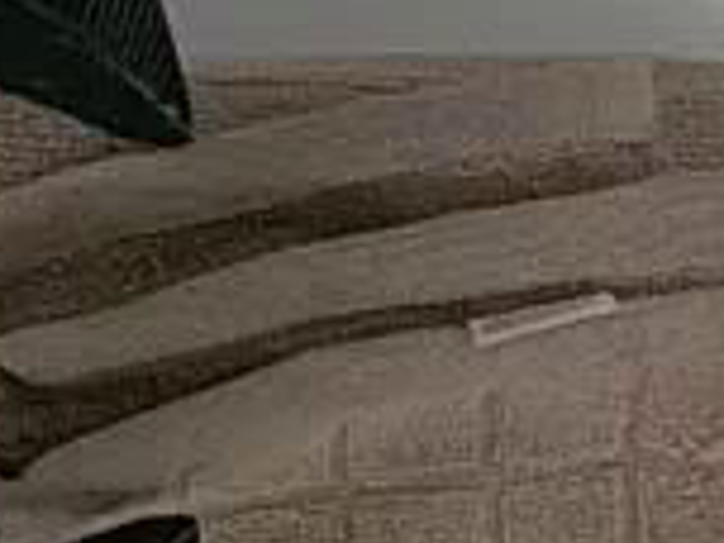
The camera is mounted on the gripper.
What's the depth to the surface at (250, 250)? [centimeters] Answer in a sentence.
From the lens, the surface at (250, 250) is about 20.9 cm away.
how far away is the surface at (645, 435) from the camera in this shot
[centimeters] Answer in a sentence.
The camera sees the surface at (645, 435) at a depth of 20.5 cm.
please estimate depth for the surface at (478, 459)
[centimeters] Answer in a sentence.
The surface at (478, 459) has a depth from the camera of 20.6 cm.
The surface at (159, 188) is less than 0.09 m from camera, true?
no
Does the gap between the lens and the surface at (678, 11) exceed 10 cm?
yes
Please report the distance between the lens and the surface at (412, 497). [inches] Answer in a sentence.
In camera coordinates, the surface at (412, 497) has a depth of 8.1 in.
